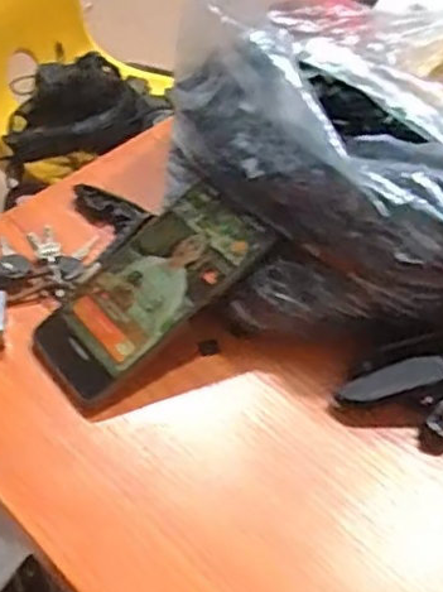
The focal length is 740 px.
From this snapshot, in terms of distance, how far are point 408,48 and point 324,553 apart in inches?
16.16

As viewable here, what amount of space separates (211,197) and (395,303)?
14.1 centimetres

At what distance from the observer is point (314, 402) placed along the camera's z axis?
18.97 inches

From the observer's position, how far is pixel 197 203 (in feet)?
1.671

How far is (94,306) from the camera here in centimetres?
49.4

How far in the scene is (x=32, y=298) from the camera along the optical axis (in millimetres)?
528

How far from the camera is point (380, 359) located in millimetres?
474

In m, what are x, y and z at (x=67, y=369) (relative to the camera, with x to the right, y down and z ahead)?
(-0.101, 0.048, 0.481)

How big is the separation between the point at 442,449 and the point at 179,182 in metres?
0.251

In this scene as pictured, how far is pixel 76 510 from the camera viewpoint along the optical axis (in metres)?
0.422

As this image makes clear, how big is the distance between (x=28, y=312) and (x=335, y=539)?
0.257 m

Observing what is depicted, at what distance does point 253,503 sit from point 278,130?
24.1 centimetres

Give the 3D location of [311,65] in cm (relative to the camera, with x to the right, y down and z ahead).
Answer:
(7.1, -18.5, 60.4)

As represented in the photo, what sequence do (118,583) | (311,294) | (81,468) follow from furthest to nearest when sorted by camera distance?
(311,294) → (81,468) → (118,583)

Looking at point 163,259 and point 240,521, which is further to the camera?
point 163,259

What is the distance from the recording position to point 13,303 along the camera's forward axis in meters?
0.526

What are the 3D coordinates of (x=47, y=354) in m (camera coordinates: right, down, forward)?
(-0.118, 0.039, 0.494)

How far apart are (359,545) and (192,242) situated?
0.212m

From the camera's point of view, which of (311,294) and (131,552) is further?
(311,294)

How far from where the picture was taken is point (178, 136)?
0.549 m

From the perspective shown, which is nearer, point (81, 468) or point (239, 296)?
point (81, 468)

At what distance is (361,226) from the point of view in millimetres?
462

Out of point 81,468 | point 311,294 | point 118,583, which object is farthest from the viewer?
point 311,294
